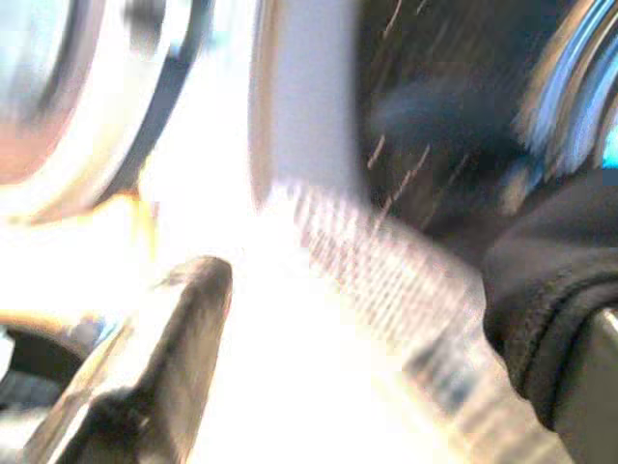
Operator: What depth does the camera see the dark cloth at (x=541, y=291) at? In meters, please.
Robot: Approximately 0.074 m.
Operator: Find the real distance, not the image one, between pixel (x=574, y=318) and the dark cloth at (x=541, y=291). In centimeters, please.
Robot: Approximately 0.9 cm.
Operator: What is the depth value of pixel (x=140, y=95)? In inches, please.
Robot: Approximately 8.6 in.
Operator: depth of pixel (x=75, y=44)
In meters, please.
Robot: Approximately 0.197 m.
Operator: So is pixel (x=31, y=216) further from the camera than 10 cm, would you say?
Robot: Yes.
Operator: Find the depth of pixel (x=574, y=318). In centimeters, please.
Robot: Approximately 6.6 cm.
